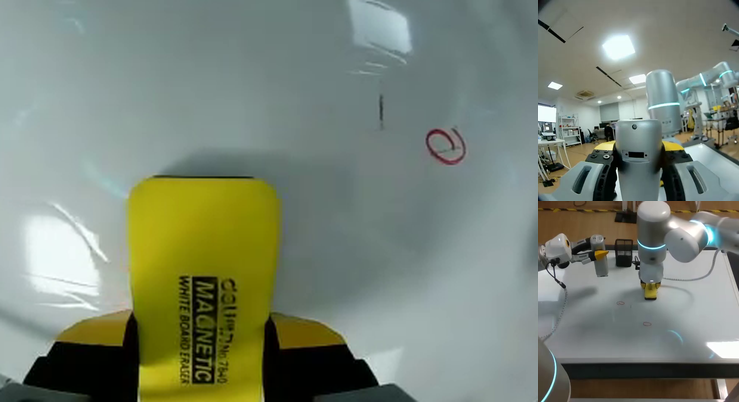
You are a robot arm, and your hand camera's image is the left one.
How much farther from the camera is the surface at column 376, row 318 than the surface at column 79, row 157 in mm? Just the number.
35
How much farther from the camera is the surface at column 396, row 327 than the eraser at column 203, row 287 in mm? Just the number.
57
How much farther from the camera is the surface at column 373, row 308 than the surface at column 180, row 154 in mm? Just the number.
25
So how far is the surface at column 373, row 308 from the eraser at column 203, row 287 in mm? Just the number.
93
Is the surface at column 270, row 31 nearer than 200 millimeters to the camera or not? True or false?
true
